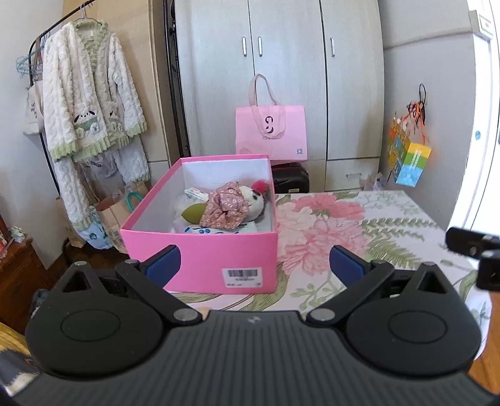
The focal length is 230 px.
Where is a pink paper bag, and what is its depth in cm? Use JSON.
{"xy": [273, 131], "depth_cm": 100.1}
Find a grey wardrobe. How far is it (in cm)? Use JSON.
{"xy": [318, 52], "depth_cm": 94.2}
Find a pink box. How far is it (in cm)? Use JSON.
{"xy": [207, 257], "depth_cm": 27.1}
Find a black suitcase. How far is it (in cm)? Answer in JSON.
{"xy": [290, 178], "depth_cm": 99.2}
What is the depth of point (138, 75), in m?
1.040
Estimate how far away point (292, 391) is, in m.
0.035
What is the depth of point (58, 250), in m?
1.114
